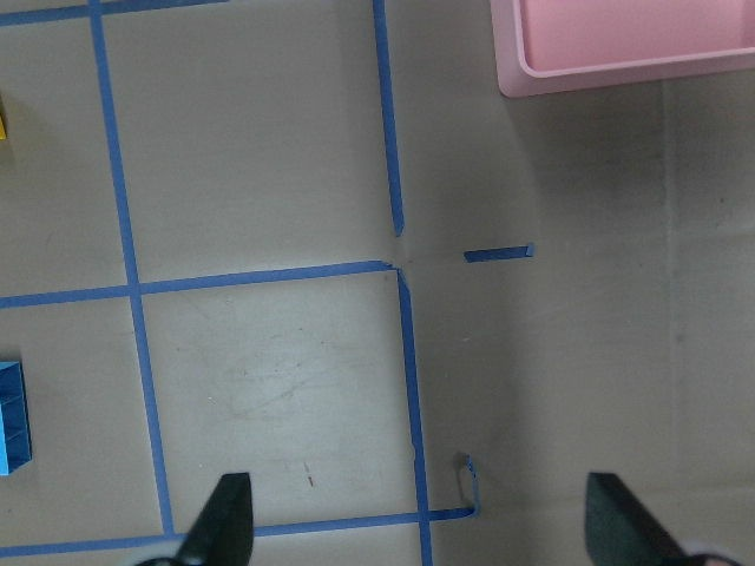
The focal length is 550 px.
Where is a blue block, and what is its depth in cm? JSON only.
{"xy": [14, 439], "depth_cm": 48.8}
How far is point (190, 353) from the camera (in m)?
0.50
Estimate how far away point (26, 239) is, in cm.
48.5
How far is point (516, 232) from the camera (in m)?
0.48
